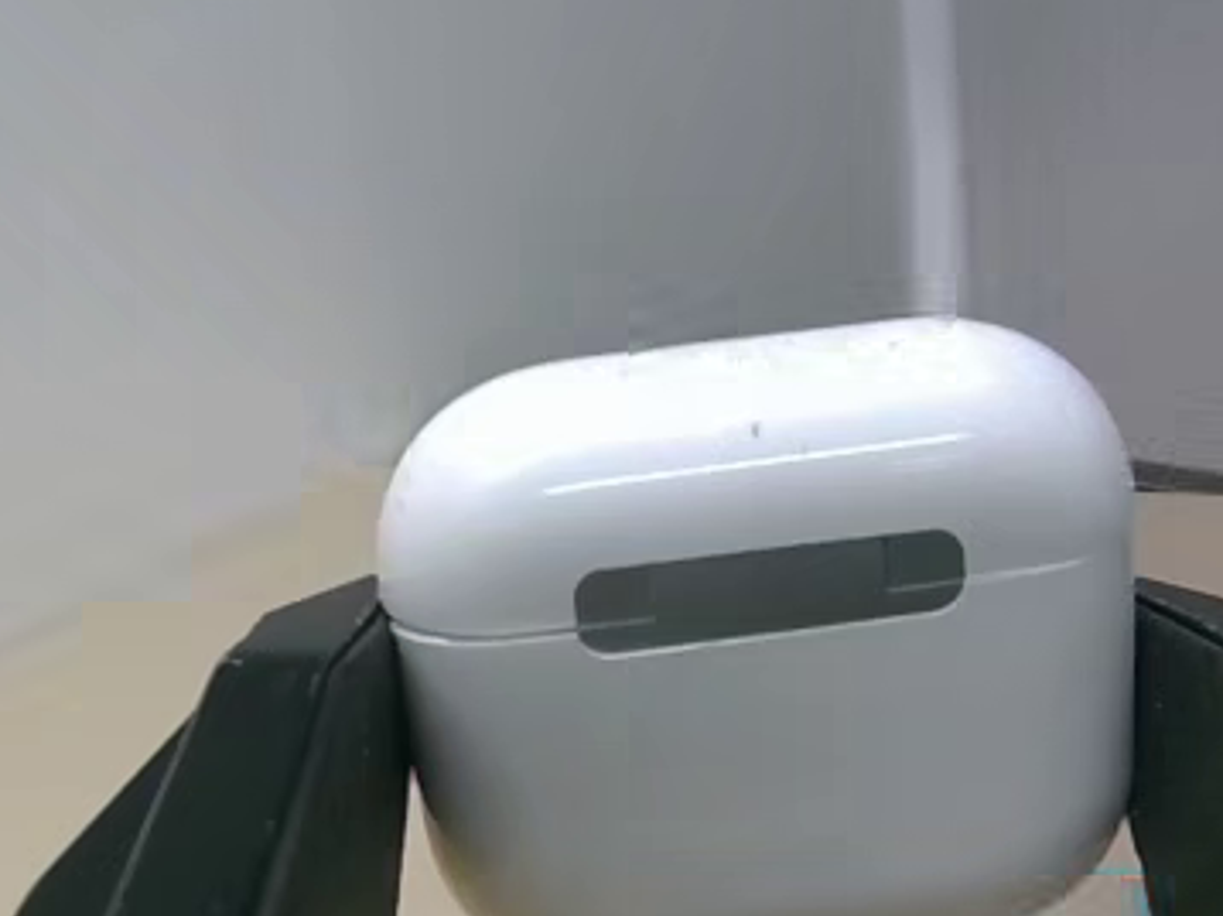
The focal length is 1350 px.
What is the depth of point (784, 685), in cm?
8.5
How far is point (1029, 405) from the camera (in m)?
0.08
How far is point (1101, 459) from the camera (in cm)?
8.5
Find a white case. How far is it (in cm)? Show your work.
Location: (760, 616)
Opposite edges: (410, 690), (1129, 603)
Size in pixels = sqrt((1129 - 410)**2 + (690 - 603)**2) = 724 px
True size ~ 4.7 cm
Distance = focal length * true size / size in pixels = 1350 * 4.7 / 724 = 8.8 cm
